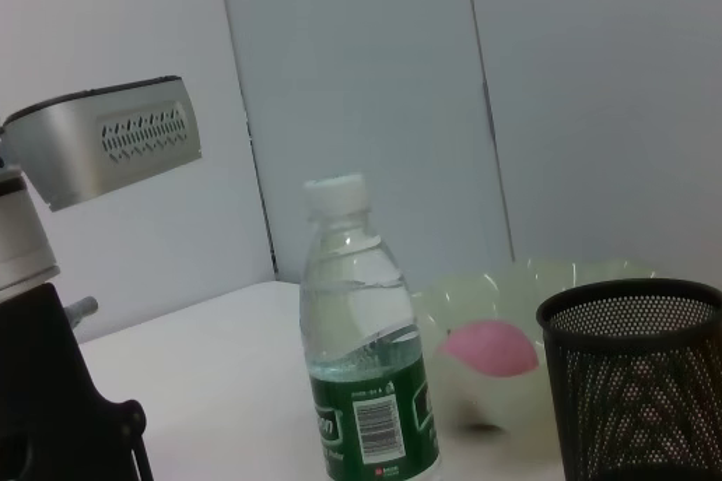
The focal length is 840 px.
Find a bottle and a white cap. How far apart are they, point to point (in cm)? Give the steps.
Bottle: at (357, 313), depth: about 41.2 cm
White cap: at (332, 197), depth: about 41.4 cm
Gap in the image plane: about 5.8 cm
Depth gap = 41.4 - 41.2 = 0.2 cm
Distance = sqrt(gap in the image plane^2 + depth gap^2) = sqrt(5.8^2 + 0.2^2) = 5.8 cm
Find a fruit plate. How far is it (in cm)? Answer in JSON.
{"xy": [469, 397], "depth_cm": 48.7}
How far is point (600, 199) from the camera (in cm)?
61.9
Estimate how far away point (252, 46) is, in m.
0.966
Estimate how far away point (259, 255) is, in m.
1.014
